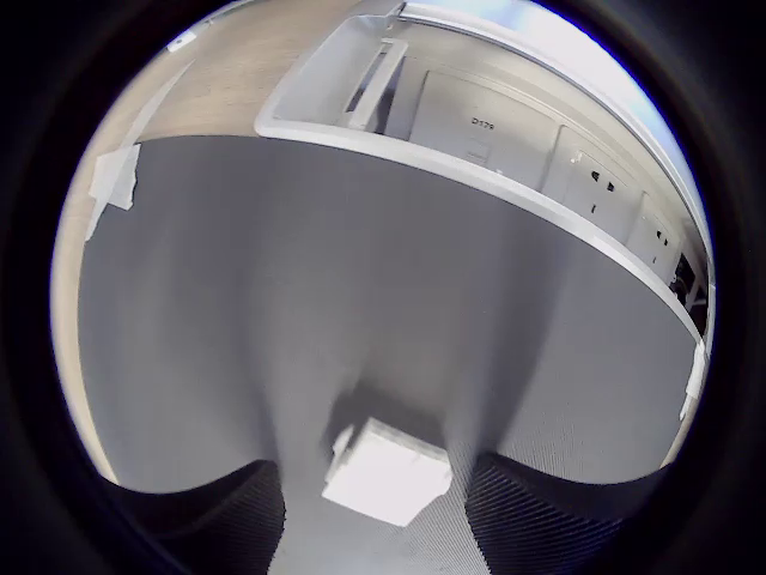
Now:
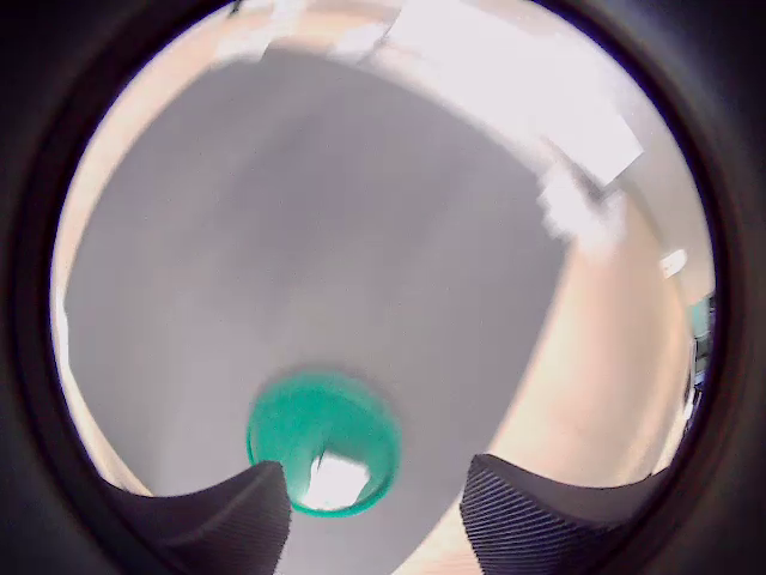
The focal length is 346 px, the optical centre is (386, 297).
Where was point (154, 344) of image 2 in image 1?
out of view
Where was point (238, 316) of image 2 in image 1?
out of view
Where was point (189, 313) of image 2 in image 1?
out of view
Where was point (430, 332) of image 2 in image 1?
out of view
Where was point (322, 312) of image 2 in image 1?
out of view
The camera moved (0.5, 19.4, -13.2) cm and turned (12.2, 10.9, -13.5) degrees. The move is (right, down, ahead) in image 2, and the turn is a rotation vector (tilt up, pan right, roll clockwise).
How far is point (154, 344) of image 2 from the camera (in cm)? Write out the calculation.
Same point in image 1: out of view, so can't triangulate
Depth by eye ≈ 14.6 cm
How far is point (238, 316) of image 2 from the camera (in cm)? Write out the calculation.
Same point in image 1: out of view, so can't triangulate
Depth by eye ≈ 16.0 cm
